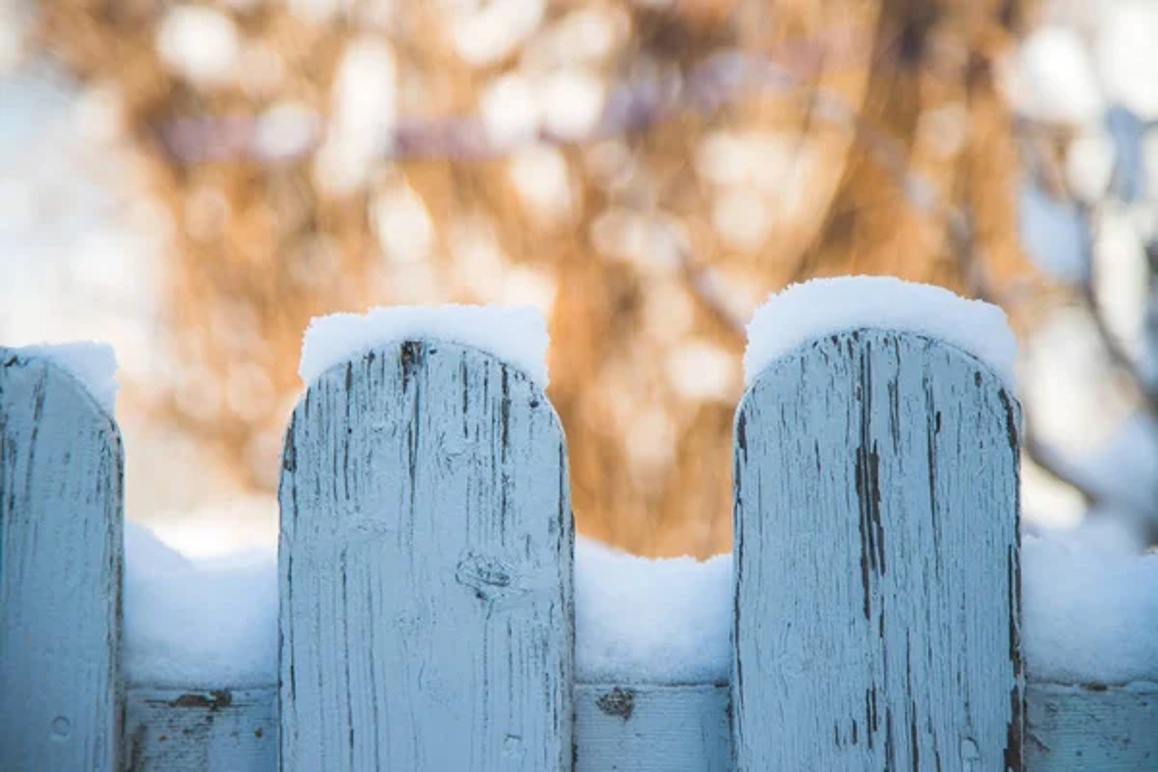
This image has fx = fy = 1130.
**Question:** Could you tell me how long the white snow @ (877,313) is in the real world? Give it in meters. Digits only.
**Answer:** 0.085

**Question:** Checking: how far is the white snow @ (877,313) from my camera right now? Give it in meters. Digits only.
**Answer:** 0.376

